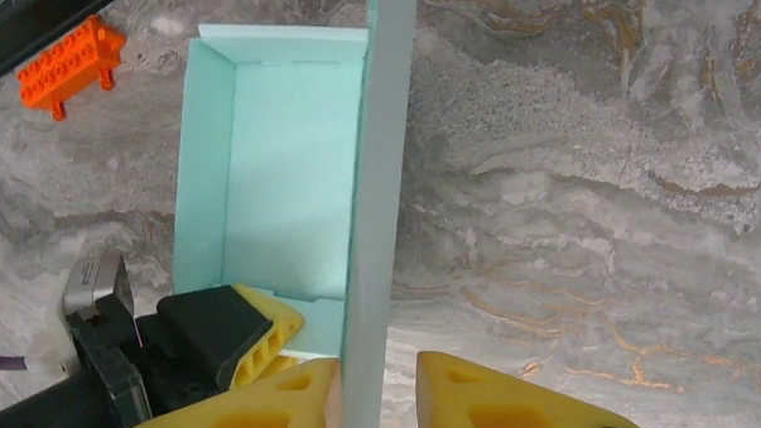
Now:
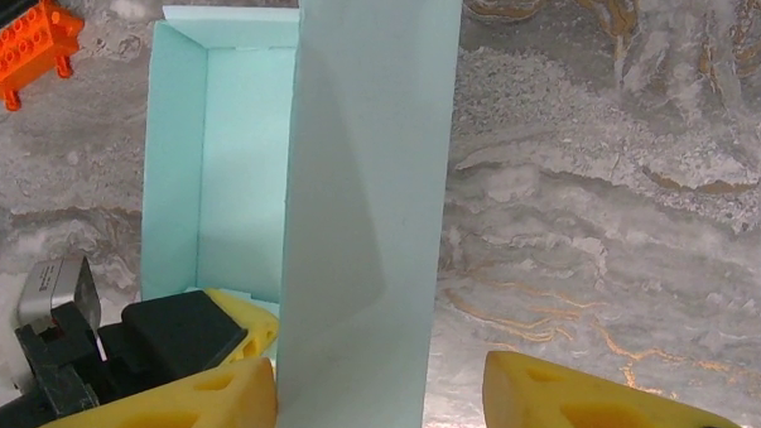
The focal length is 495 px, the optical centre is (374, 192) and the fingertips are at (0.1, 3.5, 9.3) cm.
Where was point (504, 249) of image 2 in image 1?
[517, 249]
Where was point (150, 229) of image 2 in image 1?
[183, 230]
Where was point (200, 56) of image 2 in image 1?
[228, 70]
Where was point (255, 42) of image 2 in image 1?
[281, 57]
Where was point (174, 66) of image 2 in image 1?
[206, 79]
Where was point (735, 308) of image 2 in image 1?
[737, 305]
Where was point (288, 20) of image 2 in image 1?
[316, 38]
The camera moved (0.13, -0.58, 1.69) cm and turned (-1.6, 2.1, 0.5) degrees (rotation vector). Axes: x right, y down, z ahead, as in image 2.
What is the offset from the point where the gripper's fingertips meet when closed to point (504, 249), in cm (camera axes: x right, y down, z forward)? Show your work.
Same point in image 1: (517, 249)
Lens distortion: small
Corrected for the turn = (517, 249) rotated by (1.6, -2.1, -0.5) degrees = (498, 233)
Disparity in y = 233 - 249 = -16 px
Pixels from centre = 233 - 192 = 41 px
Depth = (focal length * move down - pixels from centre * move ahead) / disparity = (495 * (-0.58) - 41 * 1.69) / (-16) = (-287.1 - 69.29) / (-16) = -356.39 / (-16) = 22.3 cm
Right of the camera = (x - centre x) * depth / focal length = (504 - 374) * 22.3 / 495 = 5.9 cm
Down from the camera = (y - centre y) * depth / focal length = (249 - 192) * 22.3 / 495 = 2.6 cm
From the fingertips = (right, down, depth) - fingertips = (5.9, 2.6, 22.3) - (0.1, 3.5, 9.3) = (5.8, -0.9, 13.0) cm
If I closed now, would that point be between the fingertips? no
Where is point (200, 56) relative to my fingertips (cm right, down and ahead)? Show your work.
Same point in image 1: (228, 70)
Lens distortion: small, but the point shifts too little to triangulate reliably
Depth ~ 28.4 cm
Right of the camera ~ -10.1 cm
Down from the camera ~ -7.9 cm
From the fingertips = (right, down, depth) - fingertips = (-10.1, -7.9, 28.4) - (0.1, 3.5, 9.3) = (-10.2, -11.4, 19.1) cm
If I closed now, would that point be between the fingertips? no
